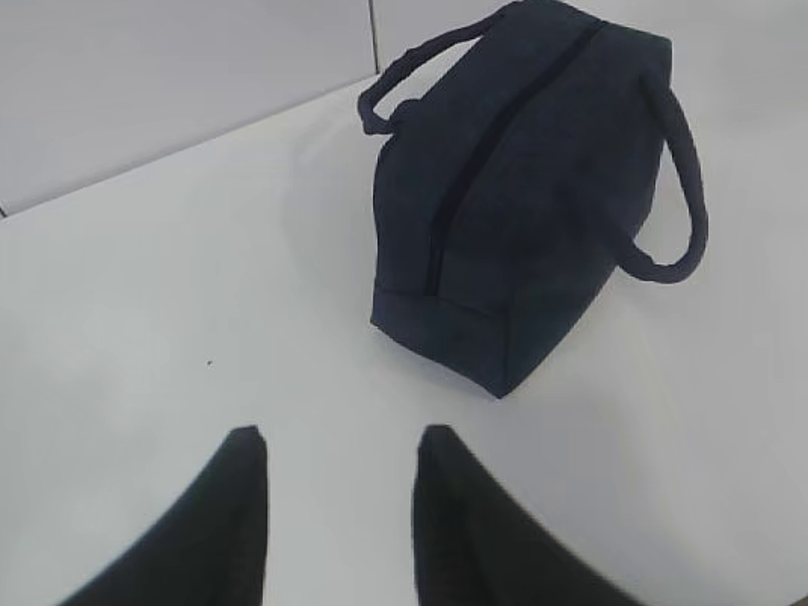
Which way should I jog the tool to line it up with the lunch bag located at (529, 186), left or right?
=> right
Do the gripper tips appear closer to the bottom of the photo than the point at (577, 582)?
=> no
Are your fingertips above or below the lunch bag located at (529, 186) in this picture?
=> below
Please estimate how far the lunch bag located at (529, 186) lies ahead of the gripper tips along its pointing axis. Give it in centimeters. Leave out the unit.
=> 33.1
